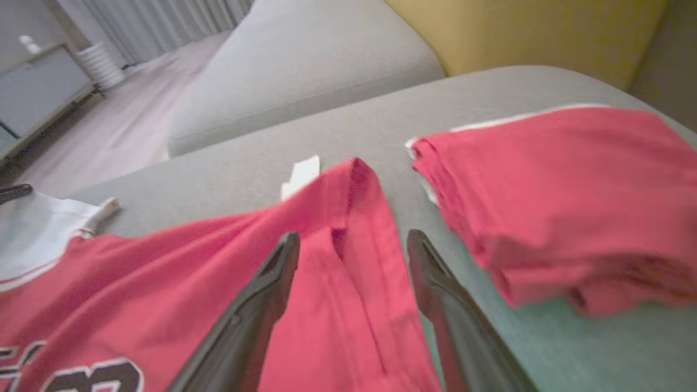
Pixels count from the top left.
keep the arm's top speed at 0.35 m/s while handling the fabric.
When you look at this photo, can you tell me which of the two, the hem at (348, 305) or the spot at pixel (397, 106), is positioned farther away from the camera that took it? The spot at pixel (397, 106).
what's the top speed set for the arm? 0.35 m/s
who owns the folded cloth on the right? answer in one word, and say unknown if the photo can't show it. unknown
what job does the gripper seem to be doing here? it looks like it's folding red clothes on a sofa.
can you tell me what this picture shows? two dark gripper fingers are over a red garment with black and white lettering on a grey sofa, with a folded red cloth to the right and a yellow cushion behind.
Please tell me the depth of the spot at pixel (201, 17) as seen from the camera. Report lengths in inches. About 110.9 inches.
